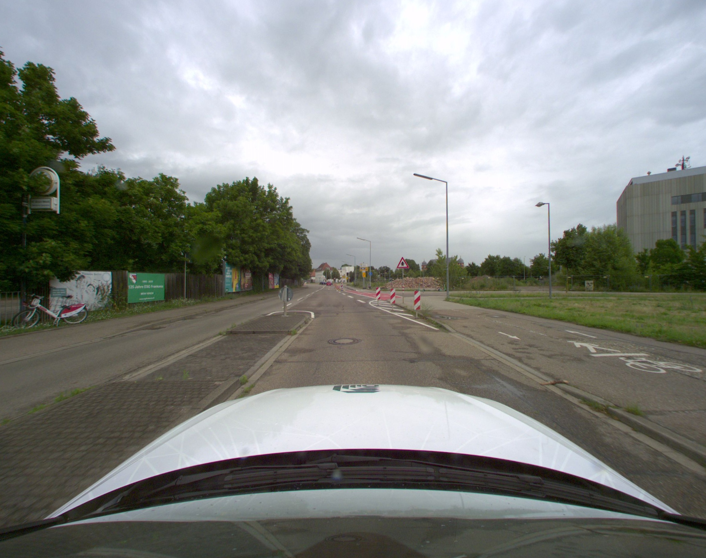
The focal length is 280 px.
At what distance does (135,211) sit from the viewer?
596 inches

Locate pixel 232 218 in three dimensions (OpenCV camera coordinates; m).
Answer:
(-10.91, -5.42, 25.42)

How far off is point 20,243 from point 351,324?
13052 millimetres

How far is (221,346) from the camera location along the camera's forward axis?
6.69 metres

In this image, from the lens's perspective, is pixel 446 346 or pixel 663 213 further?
pixel 663 213

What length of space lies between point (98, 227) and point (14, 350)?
23.4 feet

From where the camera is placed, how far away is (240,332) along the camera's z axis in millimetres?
8252

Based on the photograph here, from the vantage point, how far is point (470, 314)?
37.8ft

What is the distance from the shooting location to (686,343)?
5896 millimetres

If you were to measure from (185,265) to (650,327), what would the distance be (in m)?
20.4

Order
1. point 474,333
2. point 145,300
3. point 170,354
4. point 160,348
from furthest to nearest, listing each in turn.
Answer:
point 145,300 > point 474,333 > point 160,348 > point 170,354

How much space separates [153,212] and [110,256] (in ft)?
10.8

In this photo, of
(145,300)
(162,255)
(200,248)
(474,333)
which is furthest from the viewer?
(200,248)

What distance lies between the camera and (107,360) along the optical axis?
5.65m

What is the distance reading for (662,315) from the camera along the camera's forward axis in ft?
33.8

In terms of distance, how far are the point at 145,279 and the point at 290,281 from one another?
146 ft

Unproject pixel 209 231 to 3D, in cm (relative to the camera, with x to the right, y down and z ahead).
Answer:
(-941, -310, 1840)

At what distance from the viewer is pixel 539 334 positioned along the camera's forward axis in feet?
23.9

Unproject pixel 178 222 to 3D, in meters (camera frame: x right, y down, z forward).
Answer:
(-10.81, -3.43, 17.36)

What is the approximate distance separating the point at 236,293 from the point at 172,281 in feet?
30.5

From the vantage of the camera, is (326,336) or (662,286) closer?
(326,336)

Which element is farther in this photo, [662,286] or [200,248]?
[662,286]

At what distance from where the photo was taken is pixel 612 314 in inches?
433
